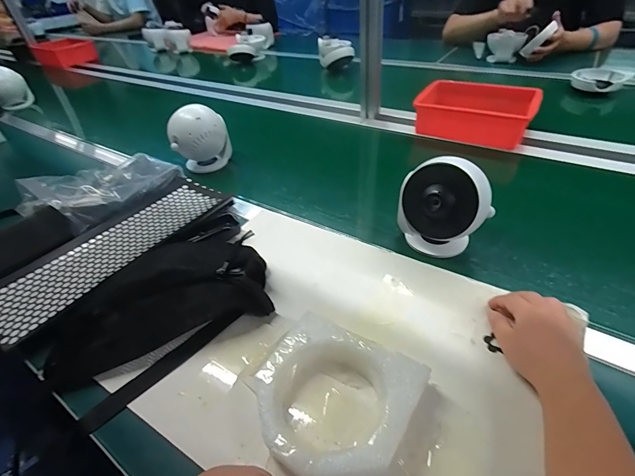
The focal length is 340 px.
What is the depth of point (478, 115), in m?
0.742
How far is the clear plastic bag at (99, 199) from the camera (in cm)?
66.6
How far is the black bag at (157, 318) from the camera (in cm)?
43.5
